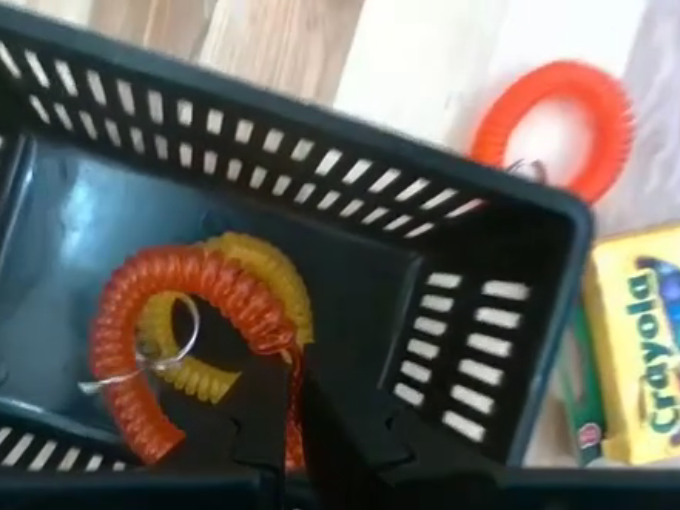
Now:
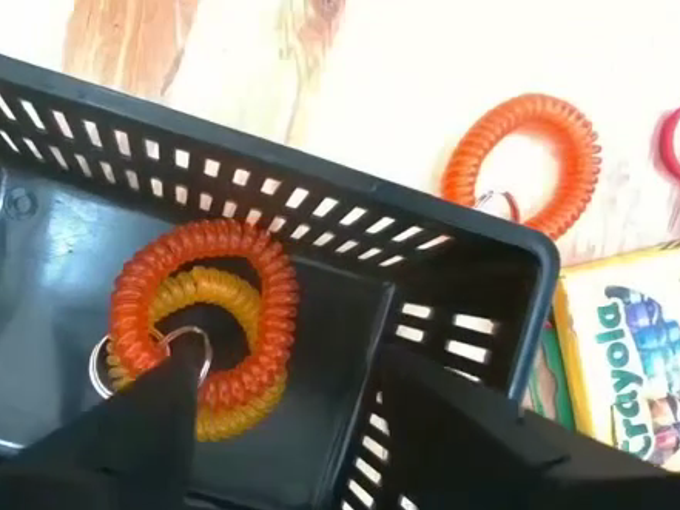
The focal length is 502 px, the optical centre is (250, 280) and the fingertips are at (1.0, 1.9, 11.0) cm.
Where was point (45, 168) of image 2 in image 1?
[74, 137]
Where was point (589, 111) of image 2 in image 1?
[623, 79]
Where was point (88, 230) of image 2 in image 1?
[114, 198]
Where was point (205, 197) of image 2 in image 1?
[234, 165]
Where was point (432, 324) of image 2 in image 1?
[460, 293]
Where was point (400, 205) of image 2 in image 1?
[432, 168]
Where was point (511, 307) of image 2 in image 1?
[544, 271]
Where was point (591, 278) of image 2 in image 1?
[622, 249]
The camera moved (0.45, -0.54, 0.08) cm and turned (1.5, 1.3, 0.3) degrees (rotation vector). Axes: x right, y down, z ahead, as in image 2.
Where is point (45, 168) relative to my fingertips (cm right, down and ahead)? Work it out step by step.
Match in image 1: (74, 137)
Lens distortion: small
Without the rotation = (74, 137) rotated by (-1.5, -1.3, -0.3) degrees = (62, 151)
Parallax in x = 62 − 45 = 17 px
Pixels from centre = 62 − 250 = -188 px
Depth = (focal length × move right − pixels from centre × move ahead) / parallax = (502 × 0.45 − (-188) × 0.08) / 17 = (225.9 − (-15.04)) / 17 = 240.94 / 17 = 14.2 cm
Right of the camera = (x − centre x) × depth / focal length = (45 − 250) × 14.2 / 502 = -5.8 cm
Down from the camera = (y − centre y) × depth / focal length = (168 − 280) × 14.2 / 502 = -3.2 cm
Offset = (right, down, depth) − fingertips = (-5.8, -3.2, 14.2) − (1.0, 1.9, 11.0) = (-6.8, -5.1, 3.2) cm
Would the fingertips close on that exact spot? no
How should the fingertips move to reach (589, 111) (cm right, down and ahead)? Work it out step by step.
Match in image 1: (623, 79)
Lens distortion: small
Without the rotation = (623, 79) rotated by (-1.5, -1.3, -0.3) degrees = (601, 95)
Parallax in y = 95 − 111 = -16 px
Pixels from centre = 95 − 280 = -185 px
Depth = (focal length × move down − pixels from centre × move ahead) / parallax = (502 × (-0.54) − (-185) × 0.08) / (-16) = (-271.08 − (-14.8)) / (-16) = -256.28 / (-16) = 16.0 cm
Right of the camera ≈ 11.0 cm
Down from the camera ≈ -5.5 cm
Offset = (right, down, depth) − fingertips = (11.0, -5.5, 16.0) − (1.0, 1.9, 11.0) = (10.0, -7.4, 5.0) cm
Would the fingertips close on that exact spot? no
